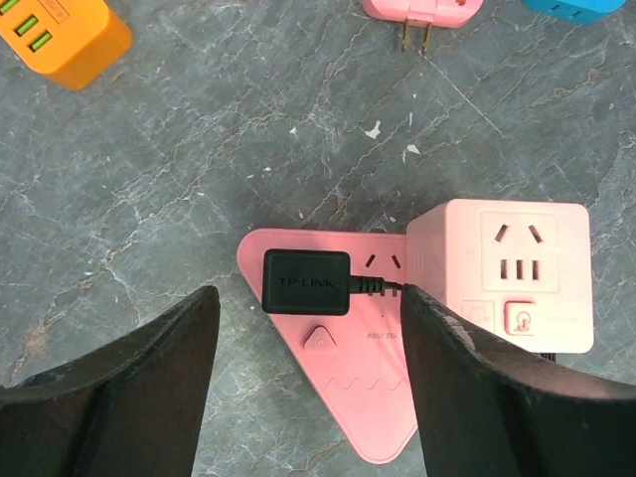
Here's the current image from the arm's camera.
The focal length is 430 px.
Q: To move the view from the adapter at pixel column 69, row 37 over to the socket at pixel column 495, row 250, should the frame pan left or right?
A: Right.
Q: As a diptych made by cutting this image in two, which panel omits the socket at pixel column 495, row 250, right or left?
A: Left.
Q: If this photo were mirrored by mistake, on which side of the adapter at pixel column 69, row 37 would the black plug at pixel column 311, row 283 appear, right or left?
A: Left.
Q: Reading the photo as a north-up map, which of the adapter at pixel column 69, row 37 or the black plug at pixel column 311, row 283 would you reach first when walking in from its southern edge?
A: The black plug.
